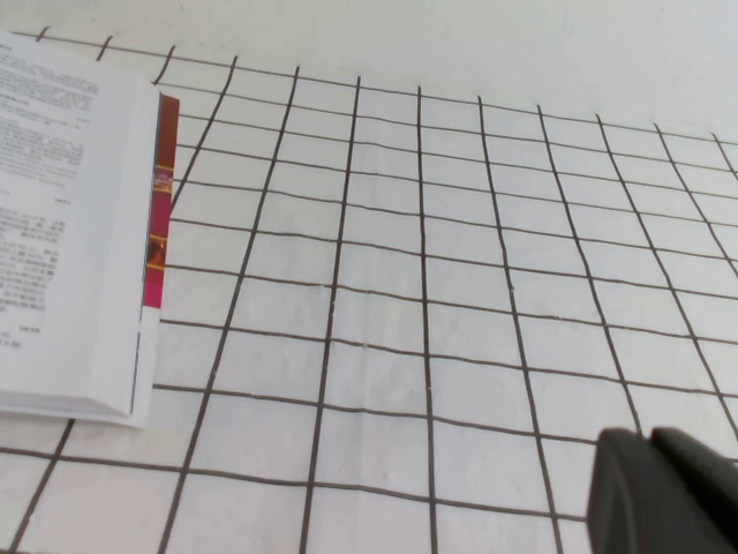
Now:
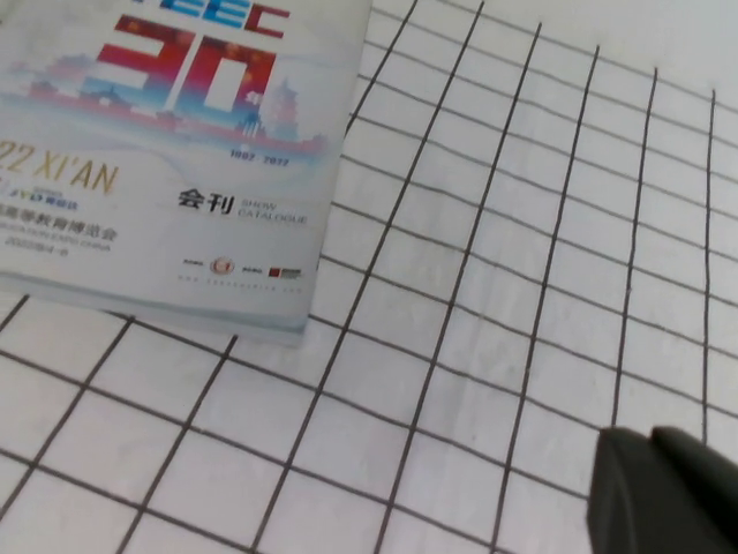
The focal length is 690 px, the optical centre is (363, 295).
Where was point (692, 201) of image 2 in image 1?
[548, 199]
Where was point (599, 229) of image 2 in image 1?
[465, 239]
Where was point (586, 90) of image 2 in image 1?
[418, 125]
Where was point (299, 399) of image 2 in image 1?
[160, 486]
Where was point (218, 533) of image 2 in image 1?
out of view
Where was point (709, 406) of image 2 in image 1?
[629, 383]
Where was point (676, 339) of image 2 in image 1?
[573, 325]
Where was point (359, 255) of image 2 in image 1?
[212, 312]
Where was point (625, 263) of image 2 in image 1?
[500, 265]
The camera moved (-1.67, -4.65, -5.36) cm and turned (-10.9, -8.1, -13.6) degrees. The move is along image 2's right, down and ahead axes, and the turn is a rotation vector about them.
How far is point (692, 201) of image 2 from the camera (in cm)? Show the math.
In image 1: (548, 199)
Lens distortion: small
Corrected for the turn = (548, 199) rotated by (10.9, 8.1, 13.6) degrees = (703, 116)
Disparity in y = 116 - 201 = -85 px
Pixels from centre = 116 - 295 = -179 px
Depth = (focal length * move down - pixels from centre * move ahead) / disparity = (690 * (-4.65) - (-179) * (-5.36)) / (-85) = (-3208.5 - 959.44) / (-85) = -4167.94 / (-85) = 49.0 cm
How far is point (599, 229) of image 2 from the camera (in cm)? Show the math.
In image 1: (465, 239)
Lens distortion: small
Corrected for the turn = (465, 239) rotated by (10.9, 8.1, 13.6) degrees = (599, 140)
Disparity in y = 140 - 229 = -89 px
Pixels from centre = 140 - 295 = -155 px
Depth = (focal length * move down - pixels from centre * move ahead) / disparity = (690 * (-4.65) - (-155) * (-5.36)) / (-89) = (-3208.5 - 830.8) / (-89) = -4039.3 / (-89) = 45.4 cm
